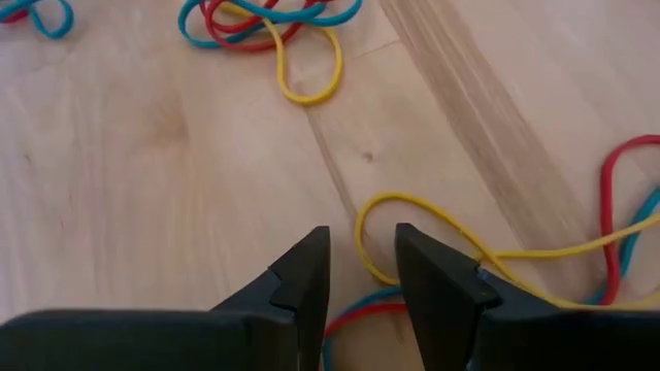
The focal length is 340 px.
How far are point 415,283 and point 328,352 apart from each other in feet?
0.122

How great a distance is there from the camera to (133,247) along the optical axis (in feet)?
0.398

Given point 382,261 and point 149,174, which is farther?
point 149,174

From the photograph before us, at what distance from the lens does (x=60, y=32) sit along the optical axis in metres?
0.157

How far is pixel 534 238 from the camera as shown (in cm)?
10.5

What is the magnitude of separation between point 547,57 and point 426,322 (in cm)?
10.8

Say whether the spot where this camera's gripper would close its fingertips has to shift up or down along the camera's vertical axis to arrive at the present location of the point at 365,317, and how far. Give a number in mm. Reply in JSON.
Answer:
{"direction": "down", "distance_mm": 21}

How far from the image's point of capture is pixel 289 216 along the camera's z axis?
0.117 metres

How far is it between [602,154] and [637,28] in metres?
0.054

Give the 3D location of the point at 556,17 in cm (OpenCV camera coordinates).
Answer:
(8.7, -6.7, 12.8)

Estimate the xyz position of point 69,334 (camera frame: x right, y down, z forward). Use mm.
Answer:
(-28, 15, 35)

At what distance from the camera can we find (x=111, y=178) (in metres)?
0.131

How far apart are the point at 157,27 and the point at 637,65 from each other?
19.5 cm

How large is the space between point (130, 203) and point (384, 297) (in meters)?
0.100

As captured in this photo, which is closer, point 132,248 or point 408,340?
point 408,340

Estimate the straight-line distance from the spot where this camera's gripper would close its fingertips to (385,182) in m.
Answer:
0.024

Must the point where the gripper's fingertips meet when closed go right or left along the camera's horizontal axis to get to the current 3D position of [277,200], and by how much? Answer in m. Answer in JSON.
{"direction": "left", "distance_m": 0.030}

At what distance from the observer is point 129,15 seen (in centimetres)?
15.8

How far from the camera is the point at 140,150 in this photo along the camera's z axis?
0.134 meters

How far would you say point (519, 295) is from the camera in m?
0.063

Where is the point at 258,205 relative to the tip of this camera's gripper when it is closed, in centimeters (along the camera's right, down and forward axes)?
(-3.7, -1.3, 1.1)

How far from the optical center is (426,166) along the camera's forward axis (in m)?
0.116

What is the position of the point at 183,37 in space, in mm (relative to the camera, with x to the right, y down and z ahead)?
(-67, -68, 149)

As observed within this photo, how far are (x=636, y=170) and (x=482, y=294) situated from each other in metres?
0.086

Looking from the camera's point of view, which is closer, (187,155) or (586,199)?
(586,199)
